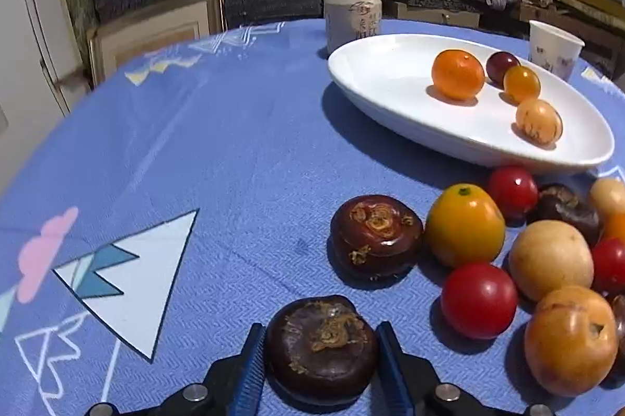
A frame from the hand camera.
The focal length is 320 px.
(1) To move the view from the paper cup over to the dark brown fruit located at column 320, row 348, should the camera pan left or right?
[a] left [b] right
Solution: a
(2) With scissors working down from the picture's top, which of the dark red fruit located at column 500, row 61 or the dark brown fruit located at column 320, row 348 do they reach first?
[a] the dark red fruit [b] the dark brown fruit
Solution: a
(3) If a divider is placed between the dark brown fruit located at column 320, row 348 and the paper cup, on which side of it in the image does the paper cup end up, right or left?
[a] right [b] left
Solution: a
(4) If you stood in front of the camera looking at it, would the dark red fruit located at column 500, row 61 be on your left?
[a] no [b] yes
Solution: b
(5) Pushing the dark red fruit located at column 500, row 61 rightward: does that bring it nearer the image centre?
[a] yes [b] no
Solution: b
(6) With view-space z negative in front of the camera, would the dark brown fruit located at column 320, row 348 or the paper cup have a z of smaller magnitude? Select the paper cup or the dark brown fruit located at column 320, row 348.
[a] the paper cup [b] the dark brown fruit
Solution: b
